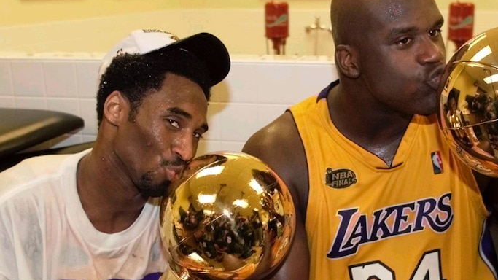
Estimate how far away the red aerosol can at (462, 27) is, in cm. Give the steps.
Endpoints: (459, 1), (457, 48)
Actual span ≈ 17.1 cm
Span in the image = √((459 − 457)² + (48 − 1)²) = 47 px
Focal length ≈ 640 px
Distance from the camera = focal length × actual span ÷ span in the image = 640 × 17.1 ÷ 47 = 232.9 cm
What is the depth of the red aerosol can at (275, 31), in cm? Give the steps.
Endpoints: (276, 1), (277, 54)
Actual span ≈ 20.6 cm
Span in the image = √((277 − 276)² + (54 − 1)²) = 53 px
Distance from the camera = focal length × actual span ÷ span in the image = 640 × 20.6 ÷ 53 = 248.8 cm
